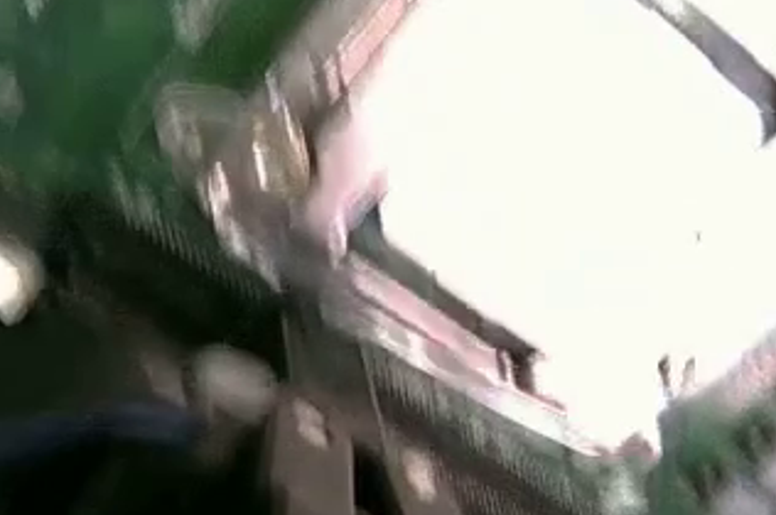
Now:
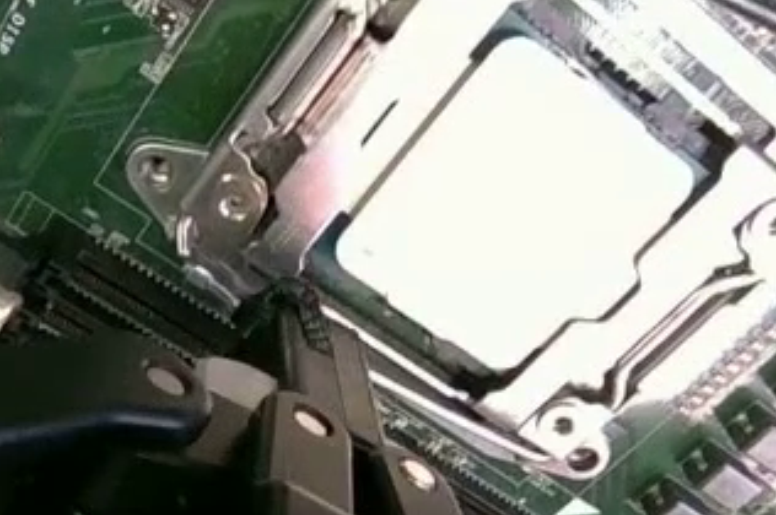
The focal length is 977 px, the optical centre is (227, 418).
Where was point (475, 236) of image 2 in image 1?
[528, 192]
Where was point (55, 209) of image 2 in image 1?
[78, 167]
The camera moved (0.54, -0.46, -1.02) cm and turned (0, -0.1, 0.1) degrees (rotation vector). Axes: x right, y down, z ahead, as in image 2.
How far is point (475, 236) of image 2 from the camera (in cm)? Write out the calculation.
In image 1: (528, 192)
Lens distortion: small
With the camera's turn undone = (528, 192) rotated by (0, 0.1, -0.1) degrees = (529, 191)
Parallax in x = 529 - 475 = 54 px
Pixels from centre = 529 - 227 = 302 px
Depth = (focal length * move right - pixels from centre * move ahead) / parallax = (977 * 0.54 - 302 * (-1.02)) / 54 = (527.58 - (-308.04)) / 54 = 835.62 / 54 = 15.5 cm
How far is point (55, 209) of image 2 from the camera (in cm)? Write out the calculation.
In image 1: (78, 167)
Lens distortion: small
With the camera's turn undone = (78, 167) rotated by (0, 0.1, -0.1) degrees = (79, 167)
Parallax in y = 167 - 209 = -42 px
Pixels from centre = 167 - 418 = -251 px
Depth = (focal length * move down - pixels from centre * move ahead) / parallax = (977 * (-0.46) - (-251) * (-1.02)) / (-42) = (-449.42 - 256.02) / (-42) = -705.44 / (-42) = 16.8 cm
